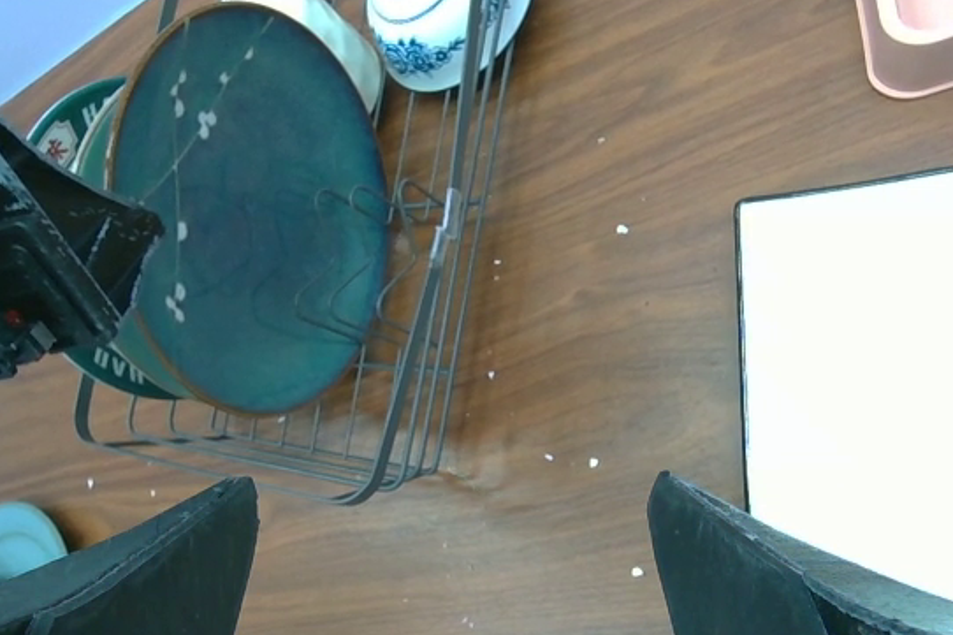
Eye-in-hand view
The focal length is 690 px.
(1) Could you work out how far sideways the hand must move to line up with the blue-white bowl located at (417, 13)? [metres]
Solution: Around 0.023 m to the left.
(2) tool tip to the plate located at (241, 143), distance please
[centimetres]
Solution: 29.7 cm, roughly.
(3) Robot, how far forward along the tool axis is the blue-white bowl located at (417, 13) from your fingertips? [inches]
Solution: About 14.6 in, forward only.
